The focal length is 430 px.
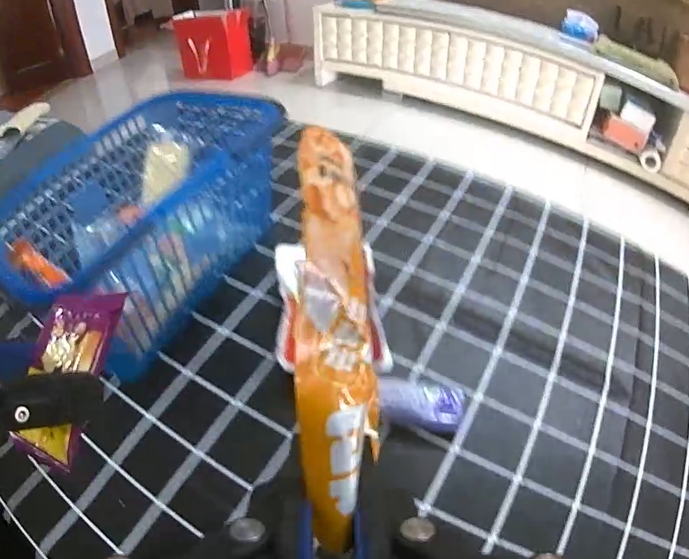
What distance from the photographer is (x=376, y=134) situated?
144.9cm

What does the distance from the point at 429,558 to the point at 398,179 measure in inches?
18.00

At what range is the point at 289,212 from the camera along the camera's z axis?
443mm

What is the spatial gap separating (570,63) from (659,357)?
129.4cm

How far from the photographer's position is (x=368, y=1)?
144.9cm

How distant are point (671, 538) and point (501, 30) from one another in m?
1.525

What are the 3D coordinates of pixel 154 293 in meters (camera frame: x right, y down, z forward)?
(-0.134, 0.007, 0.283)

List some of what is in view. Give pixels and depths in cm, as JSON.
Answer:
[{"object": "white sideboard", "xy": [467, 56], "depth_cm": 138.1}, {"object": "red bag", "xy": [213, 44], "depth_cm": 176.2}, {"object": "upright orange snack pouch", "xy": [334, 344], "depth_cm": 8.8}]

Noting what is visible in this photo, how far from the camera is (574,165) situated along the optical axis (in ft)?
4.490

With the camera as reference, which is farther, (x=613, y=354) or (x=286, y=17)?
(x=286, y=17)

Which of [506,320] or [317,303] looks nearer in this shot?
[317,303]

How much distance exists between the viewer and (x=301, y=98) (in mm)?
1695

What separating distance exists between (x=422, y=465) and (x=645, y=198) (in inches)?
59.97

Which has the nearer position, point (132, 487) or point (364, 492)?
point (364, 492)

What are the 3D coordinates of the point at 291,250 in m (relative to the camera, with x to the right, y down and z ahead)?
(-0.048, -0.027, 0.391)

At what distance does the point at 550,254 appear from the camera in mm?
406

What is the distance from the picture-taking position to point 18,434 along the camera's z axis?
12.7cm

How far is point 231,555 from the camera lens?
0.209 ft
